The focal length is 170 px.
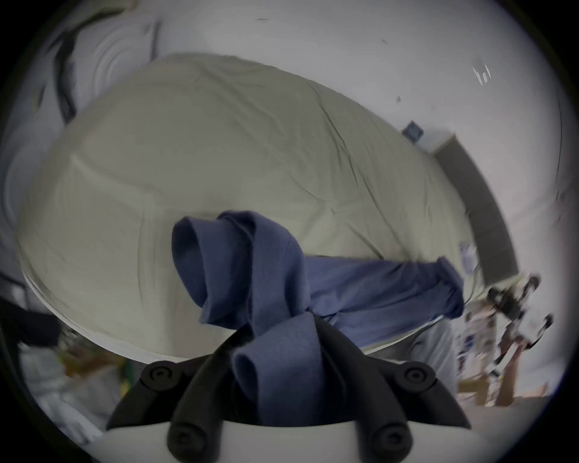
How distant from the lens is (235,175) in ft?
0.774

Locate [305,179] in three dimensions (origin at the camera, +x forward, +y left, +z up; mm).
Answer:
(271, -26, 86)

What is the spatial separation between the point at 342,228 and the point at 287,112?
0.298m

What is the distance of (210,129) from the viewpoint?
0.837 feet

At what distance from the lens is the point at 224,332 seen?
0.164 metres

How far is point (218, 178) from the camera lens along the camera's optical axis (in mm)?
226

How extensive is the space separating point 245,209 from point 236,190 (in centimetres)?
3.2

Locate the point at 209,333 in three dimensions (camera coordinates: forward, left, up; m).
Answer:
(0.160, 0.091, -0.115)

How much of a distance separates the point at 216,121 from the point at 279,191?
0.654 feet

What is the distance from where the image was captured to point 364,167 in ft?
1.120

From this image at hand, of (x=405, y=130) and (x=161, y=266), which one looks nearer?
(x=161, y=266)

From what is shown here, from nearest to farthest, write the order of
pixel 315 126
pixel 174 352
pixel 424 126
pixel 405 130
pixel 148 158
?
pixel 174 352 < pixel 148 158 < pixel 315 126 < pixel 405 130 < pixel 424 126

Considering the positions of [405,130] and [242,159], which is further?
[405,130]

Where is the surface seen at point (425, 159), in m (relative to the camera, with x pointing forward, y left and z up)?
(0.555, -0.595, 0.319)

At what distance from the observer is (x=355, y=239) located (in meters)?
0.258

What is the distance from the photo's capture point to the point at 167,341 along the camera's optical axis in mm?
140

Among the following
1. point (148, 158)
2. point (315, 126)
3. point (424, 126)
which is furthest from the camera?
point (424, 126)

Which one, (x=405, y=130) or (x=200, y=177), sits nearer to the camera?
(x=200, y=177)

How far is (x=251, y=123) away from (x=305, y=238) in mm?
251

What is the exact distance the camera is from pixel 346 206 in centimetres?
27.7

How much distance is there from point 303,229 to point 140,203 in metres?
0.238

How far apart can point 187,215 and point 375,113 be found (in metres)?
0.805

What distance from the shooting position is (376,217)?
11.48 inches
